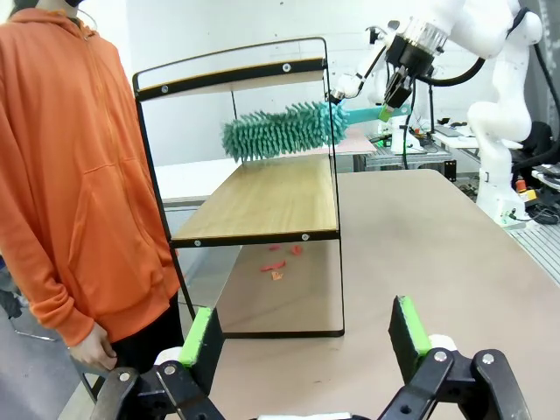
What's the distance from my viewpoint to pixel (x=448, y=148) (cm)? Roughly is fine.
The depth is 192 centimetres.
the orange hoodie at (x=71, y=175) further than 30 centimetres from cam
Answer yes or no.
yes
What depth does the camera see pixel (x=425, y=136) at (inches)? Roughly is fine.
87 inches or so.
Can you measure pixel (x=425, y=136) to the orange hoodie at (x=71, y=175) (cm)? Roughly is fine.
Estimated: 234 centimetres.
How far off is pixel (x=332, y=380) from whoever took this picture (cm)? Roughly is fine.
Depth: 34 centimetres.
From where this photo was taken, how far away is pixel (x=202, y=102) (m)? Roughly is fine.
Pixel (x=202, y=102) sits about 2.70 metres away.
